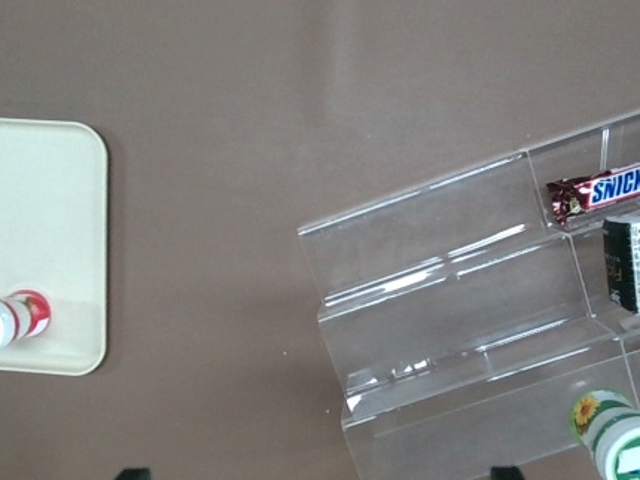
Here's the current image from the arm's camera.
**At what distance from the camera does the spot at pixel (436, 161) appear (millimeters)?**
That's 571 mm.

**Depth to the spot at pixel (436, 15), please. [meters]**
The camera is 0.560 m from the spot at pixel (436, 15).

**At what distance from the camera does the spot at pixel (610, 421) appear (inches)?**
13.6 in.

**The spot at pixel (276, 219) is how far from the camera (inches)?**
The camera is 23.4 in from the spot at pixel (276, 219).

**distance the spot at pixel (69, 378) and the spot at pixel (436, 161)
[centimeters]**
roughly 44.2 cm

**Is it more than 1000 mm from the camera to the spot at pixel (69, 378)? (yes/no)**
No

